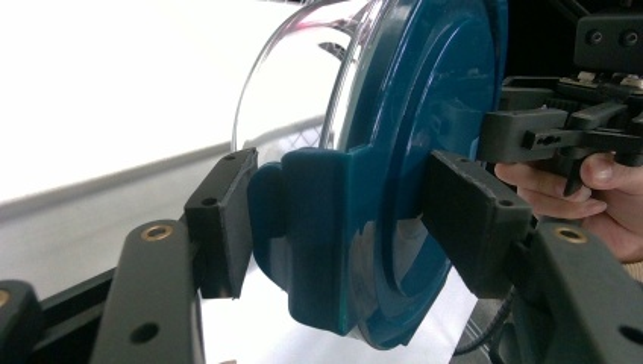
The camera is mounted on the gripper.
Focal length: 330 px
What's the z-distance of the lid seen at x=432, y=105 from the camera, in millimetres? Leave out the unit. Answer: 104
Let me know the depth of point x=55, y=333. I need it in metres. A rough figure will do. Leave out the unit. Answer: 0.06
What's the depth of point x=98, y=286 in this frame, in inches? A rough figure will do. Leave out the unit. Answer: 3
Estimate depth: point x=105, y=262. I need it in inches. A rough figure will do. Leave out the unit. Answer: 12
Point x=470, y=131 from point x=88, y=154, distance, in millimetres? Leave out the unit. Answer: 363
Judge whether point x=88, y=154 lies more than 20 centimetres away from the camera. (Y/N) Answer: Y
